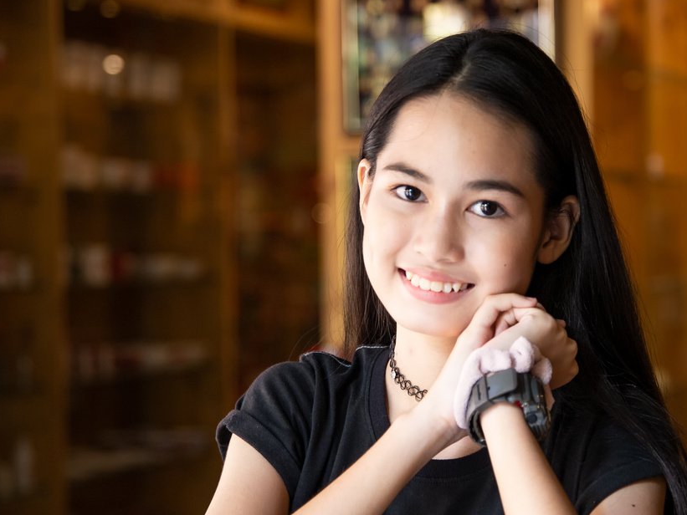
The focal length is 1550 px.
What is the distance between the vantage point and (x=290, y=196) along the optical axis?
7155 mm

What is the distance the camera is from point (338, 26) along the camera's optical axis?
461cm

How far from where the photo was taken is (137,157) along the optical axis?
6276mm

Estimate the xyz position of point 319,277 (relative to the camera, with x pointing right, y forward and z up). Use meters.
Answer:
(-0.11, 7.34, -0.09)

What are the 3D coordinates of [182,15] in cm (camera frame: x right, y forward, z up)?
(-64, 623, 96)

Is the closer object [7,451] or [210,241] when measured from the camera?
[7,451]

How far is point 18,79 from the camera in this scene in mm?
5501

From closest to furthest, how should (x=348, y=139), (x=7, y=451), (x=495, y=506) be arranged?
(x=495, y=506) < (x=348, y=139) < (x=7, y=451)

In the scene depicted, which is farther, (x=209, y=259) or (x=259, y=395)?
(x=209, y=259)

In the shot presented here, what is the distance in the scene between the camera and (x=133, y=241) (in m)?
6.32

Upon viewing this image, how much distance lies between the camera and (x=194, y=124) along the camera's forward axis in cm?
644

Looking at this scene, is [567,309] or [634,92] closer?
[567,309]

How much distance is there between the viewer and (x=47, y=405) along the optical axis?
5533 mm

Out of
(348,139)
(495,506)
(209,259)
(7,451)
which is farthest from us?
(209,259)

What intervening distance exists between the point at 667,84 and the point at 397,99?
403 cm

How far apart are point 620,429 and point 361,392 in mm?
293

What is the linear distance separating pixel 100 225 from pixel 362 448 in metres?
4.64

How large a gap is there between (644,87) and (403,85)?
3.73 meters

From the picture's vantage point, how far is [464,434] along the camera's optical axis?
60.1 inches

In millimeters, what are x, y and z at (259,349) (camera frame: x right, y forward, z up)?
(-371, 6897, -411)

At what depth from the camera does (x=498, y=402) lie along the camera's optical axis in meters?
1.48

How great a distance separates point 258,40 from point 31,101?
168cm

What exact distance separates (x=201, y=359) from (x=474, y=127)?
16.2 feet
